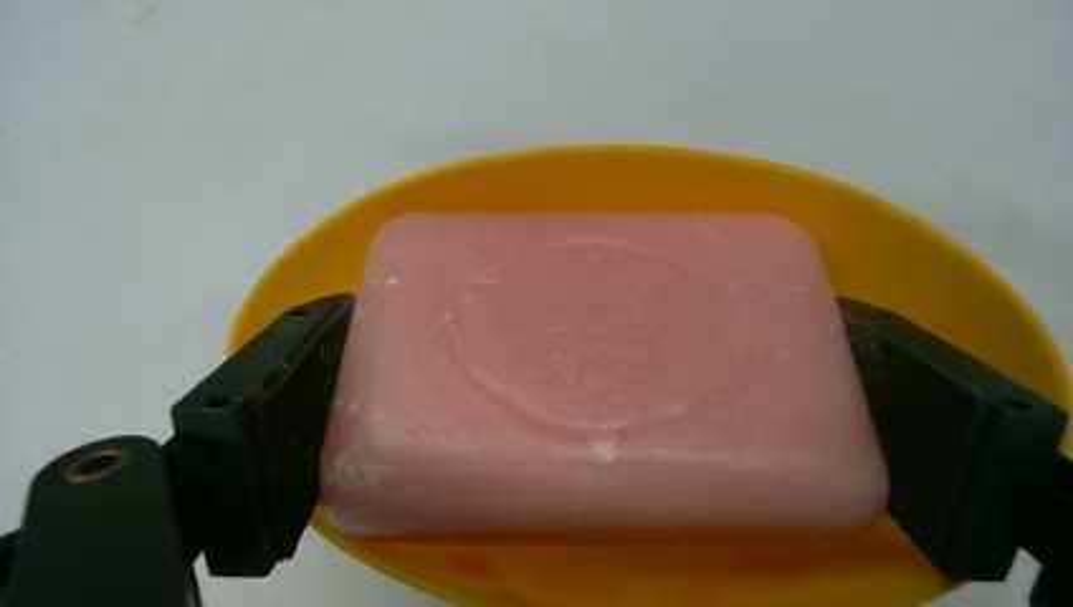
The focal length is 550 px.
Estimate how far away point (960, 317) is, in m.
0.083
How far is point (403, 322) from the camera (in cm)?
7.7
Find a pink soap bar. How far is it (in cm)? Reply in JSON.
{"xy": [601, 383], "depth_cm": 7.2}
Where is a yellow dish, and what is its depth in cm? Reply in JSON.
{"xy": [899, 266], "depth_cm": 8.9}
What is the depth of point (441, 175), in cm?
9.4
